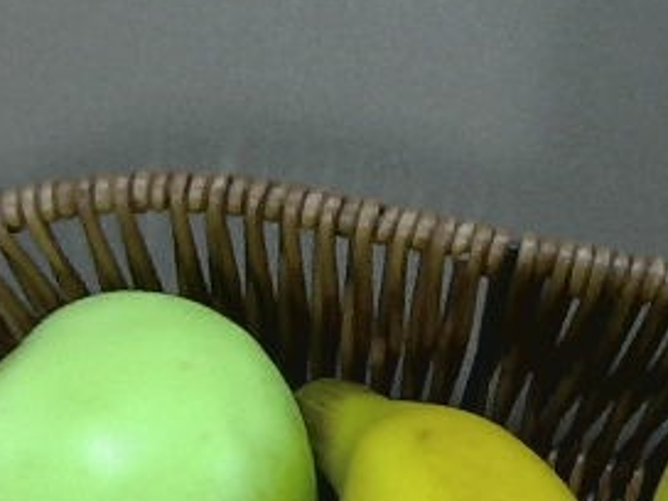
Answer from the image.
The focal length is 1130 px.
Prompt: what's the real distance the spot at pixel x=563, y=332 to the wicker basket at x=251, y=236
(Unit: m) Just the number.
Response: 0.057

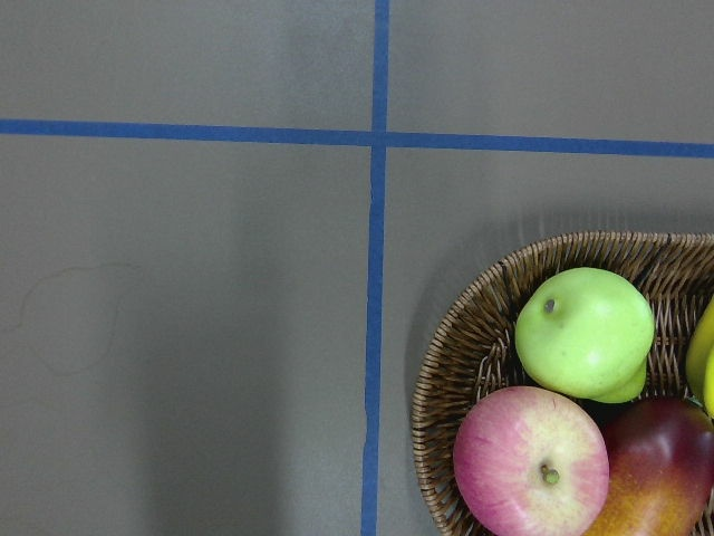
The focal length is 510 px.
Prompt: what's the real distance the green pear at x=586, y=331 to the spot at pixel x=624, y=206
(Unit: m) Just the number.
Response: 0.121

